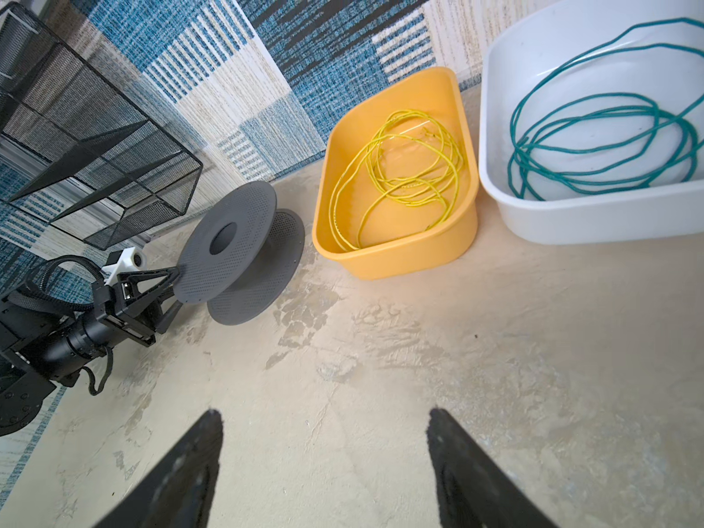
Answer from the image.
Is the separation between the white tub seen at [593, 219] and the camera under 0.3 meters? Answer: yes
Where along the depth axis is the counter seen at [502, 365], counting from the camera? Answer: 0.235 meters
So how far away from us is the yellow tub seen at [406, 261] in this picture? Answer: 0.280 meters
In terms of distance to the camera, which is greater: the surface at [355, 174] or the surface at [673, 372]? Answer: the surface at [355, 174]
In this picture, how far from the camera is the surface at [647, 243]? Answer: 0.233 meters
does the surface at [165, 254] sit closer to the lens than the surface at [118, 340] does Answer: no
